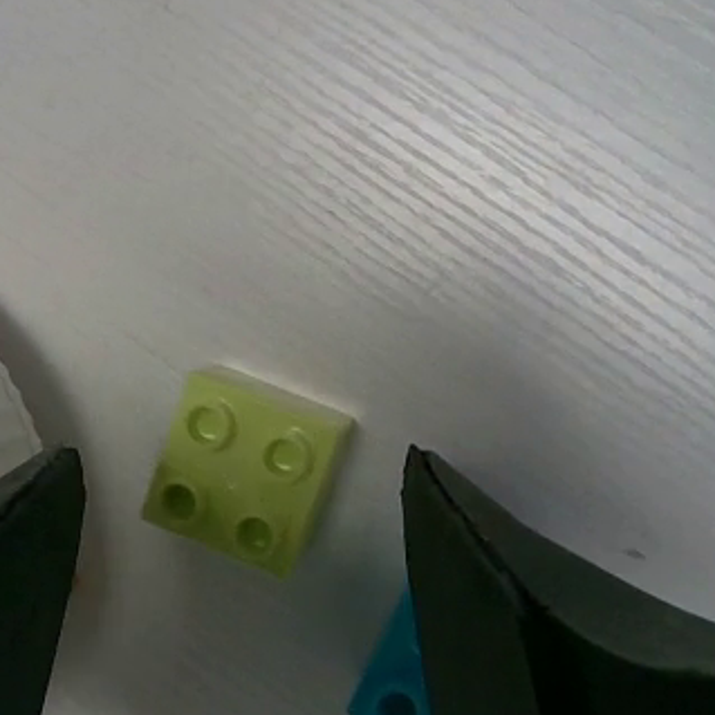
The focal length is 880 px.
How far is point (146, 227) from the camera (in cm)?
18.9
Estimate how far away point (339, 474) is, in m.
0.184
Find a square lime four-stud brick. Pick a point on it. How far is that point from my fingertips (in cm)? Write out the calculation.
Where the fingertips would meet: pixel (241, 469), depth ≈ 14.9 cm
Square lime four-stud brick: pixel (249, 469), depth ≈ 17.0 cm
Forward = object depth - fingertip depth = 17.0 - 14.9 = 2.1 cm
Right of the fingertips ≈ 0.1 cm
Down from the fingertips ≈ 0.2 cm
Total distance = sqrt(forward^2 + right^2 + down^2) = sqrt(2.1^2 + 0.1^2 + 0.2^2) = 2.1 cm
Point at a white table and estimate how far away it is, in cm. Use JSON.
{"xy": [568, 158], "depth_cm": 16.9}
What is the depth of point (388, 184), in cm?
17.7
